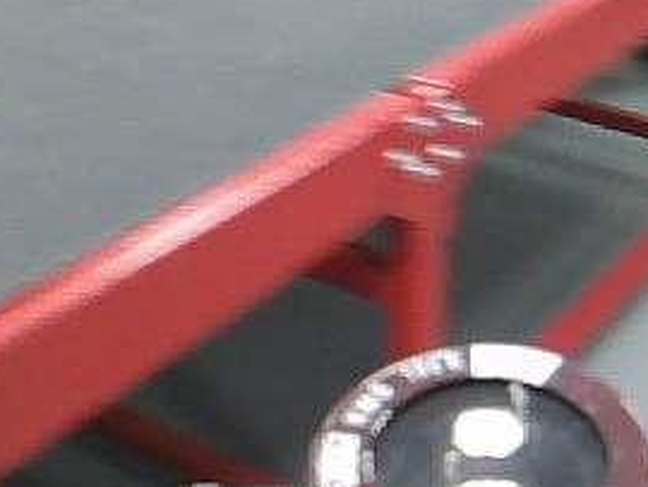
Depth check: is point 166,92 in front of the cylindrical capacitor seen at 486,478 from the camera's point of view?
no

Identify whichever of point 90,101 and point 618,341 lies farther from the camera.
Point 618,341, it's more distant.

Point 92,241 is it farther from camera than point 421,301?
no

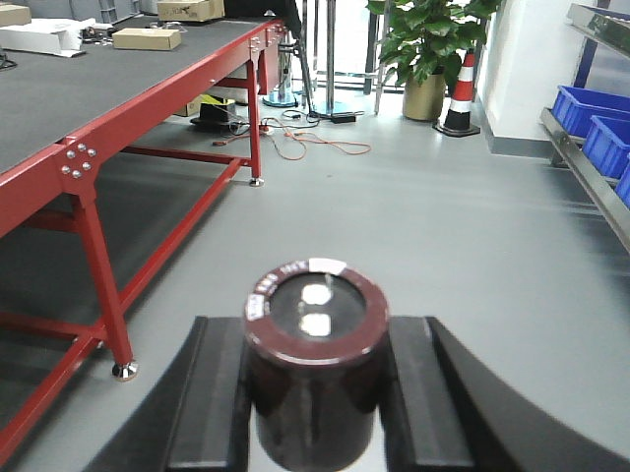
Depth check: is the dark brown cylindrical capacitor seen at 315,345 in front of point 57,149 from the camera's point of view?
yes

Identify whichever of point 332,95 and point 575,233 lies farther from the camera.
Point 332,95, it's more distant.

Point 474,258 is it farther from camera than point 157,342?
yes

